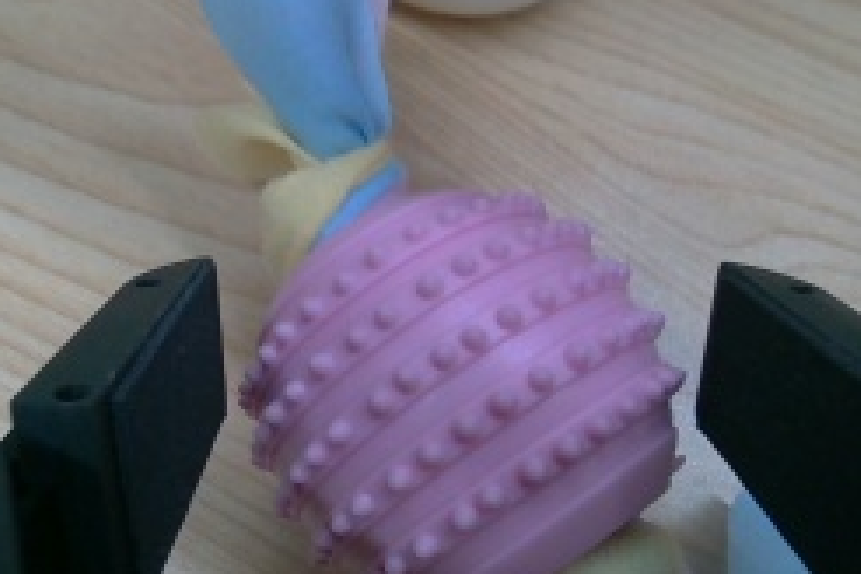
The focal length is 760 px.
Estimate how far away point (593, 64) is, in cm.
16.2
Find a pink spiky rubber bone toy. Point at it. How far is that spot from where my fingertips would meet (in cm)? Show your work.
Where the fingertips would meet: pixel (461, 330), depth ≈ 11.2 cm
Pink spiky rubber bone toy: pixel (460, 383), depth ≈ 7.2 cm
Ahead = object depth − fingertip depth = 7.2 − 11.2 = -4.0 cm
Right of the fingertips ≈ -0.3 cm
Down from the fingertips ≈ 0.3 cm
Straight-line distance = √(ahead² + right² + down²) = √((-4.0)² + (-0.3)² + 0.3²) = 4.0 cm
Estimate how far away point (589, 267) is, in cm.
7.9
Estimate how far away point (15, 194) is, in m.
0.145
